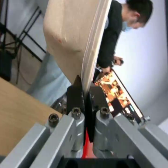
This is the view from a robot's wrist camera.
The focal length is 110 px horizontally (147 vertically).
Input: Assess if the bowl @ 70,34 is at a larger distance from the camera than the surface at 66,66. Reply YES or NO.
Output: NO
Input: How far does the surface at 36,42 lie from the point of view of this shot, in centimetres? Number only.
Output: 250
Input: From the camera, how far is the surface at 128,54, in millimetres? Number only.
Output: 3363
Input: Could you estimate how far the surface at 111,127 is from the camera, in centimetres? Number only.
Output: 9
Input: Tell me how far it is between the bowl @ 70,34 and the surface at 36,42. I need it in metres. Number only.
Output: 2.67
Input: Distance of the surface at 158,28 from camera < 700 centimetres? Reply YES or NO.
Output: YES
